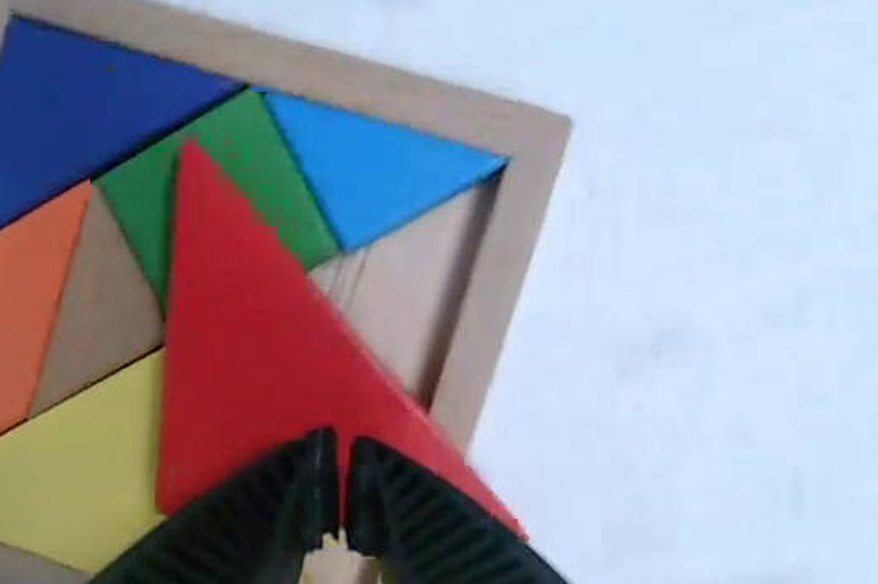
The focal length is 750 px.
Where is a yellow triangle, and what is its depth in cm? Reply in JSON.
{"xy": [59, 466], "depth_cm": 15.7}
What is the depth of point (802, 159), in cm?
14.2
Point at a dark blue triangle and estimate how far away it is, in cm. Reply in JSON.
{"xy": [75, 99], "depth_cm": 15.1}
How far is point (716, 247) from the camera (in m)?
0.14
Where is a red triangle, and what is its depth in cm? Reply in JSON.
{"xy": [259, 366], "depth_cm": 14.5}
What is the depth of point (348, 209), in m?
0.14
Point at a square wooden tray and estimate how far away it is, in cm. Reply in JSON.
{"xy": [276, 69], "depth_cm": 14.6}
